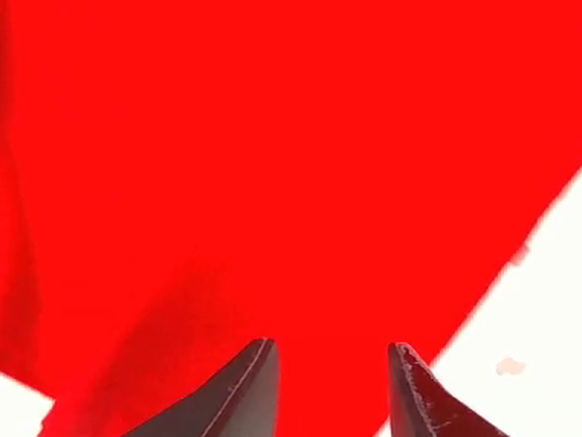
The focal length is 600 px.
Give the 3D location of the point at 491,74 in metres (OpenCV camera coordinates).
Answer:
(0.071, -0.051, 0.208)

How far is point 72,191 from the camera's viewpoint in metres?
0.207

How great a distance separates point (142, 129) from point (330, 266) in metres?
0.079

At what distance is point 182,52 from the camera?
0.203m

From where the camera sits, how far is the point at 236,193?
0.690 ft

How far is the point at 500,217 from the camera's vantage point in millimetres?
217

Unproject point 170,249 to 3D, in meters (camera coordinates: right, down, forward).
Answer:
(-0.041, 0.011, 0.212)

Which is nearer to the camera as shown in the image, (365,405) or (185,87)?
(185,87)

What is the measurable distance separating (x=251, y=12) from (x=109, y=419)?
6.00 inches

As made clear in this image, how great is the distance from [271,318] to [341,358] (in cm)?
3.1

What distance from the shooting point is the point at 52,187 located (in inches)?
8.10

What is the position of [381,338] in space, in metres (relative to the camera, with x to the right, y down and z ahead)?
(0.034, 0.046, 0.222)

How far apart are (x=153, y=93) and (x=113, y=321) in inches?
3.14

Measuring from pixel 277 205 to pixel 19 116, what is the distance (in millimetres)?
86

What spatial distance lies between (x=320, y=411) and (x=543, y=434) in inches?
3.71

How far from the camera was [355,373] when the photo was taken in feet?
0.733

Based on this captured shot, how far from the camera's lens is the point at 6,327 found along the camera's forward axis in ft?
0.700

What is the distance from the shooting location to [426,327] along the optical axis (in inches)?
8.73

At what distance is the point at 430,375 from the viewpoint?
0.368 feet
